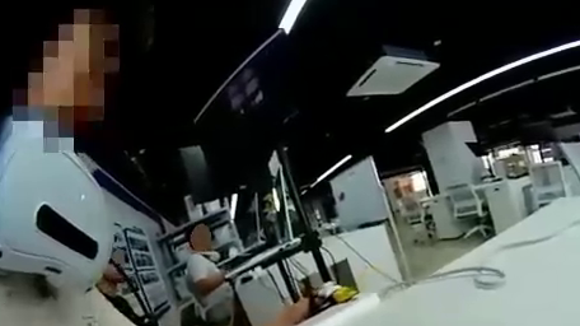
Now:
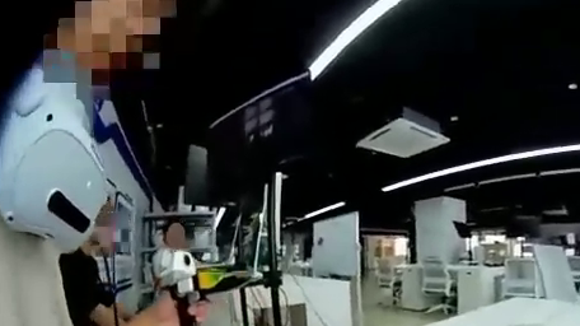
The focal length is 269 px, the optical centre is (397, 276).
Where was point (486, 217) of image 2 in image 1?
[496, 132]
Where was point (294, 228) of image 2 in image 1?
[310, 195]
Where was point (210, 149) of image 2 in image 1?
[203, 144]
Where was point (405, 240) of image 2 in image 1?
[421, 174]
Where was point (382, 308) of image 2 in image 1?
[419, 245]
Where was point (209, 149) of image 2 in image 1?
[202, 145]
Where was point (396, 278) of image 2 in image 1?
[424, 212]
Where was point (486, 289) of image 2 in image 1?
[517, 202]
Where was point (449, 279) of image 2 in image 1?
[478, 199]
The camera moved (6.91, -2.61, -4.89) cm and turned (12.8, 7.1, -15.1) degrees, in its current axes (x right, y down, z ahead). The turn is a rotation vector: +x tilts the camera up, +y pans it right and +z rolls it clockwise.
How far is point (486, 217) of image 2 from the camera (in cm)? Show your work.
In image 1: (496, 132)
Lens distortion: too large to triangulate
Estimated depth: about 544.3 cm
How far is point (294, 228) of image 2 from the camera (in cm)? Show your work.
In image 1: (310, 195)
Lens distortion: too large to triangulate
Estimated depth: about 509.9 cm
